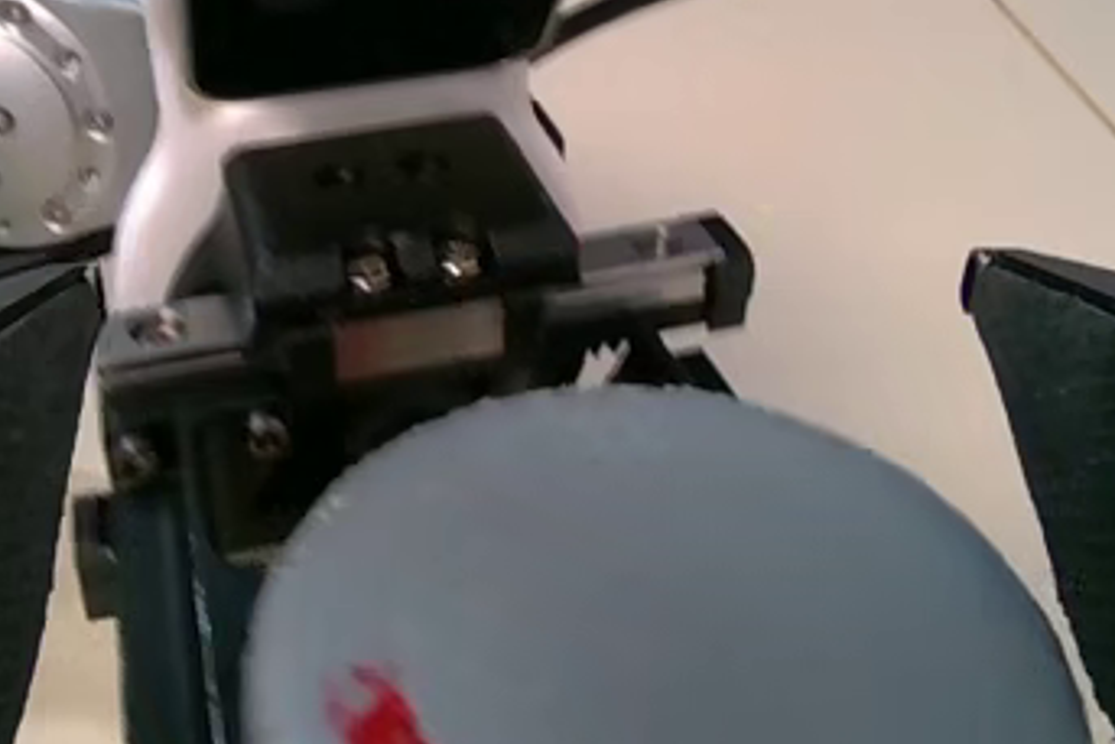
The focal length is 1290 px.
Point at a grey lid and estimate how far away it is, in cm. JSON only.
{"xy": [674, 618], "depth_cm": 8.3}
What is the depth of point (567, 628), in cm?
8.2
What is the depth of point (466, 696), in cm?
7.8
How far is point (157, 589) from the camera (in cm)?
12.7
